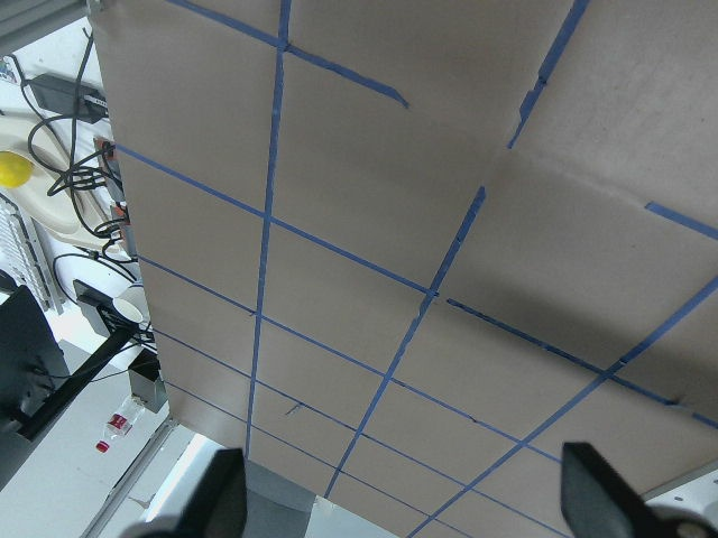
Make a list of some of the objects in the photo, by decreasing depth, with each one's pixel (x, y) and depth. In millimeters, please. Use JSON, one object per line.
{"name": "plastic bottle with red cap", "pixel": [121, 421], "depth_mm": 1423}
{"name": "black monitor", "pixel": [31, 361], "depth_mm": 1115}
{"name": "white paper cup", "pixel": [131, 304], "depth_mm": 1055}
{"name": "yellow ball", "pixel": [16, 169], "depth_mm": 906}
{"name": "black power adapter", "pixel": [53, 93], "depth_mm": 765}

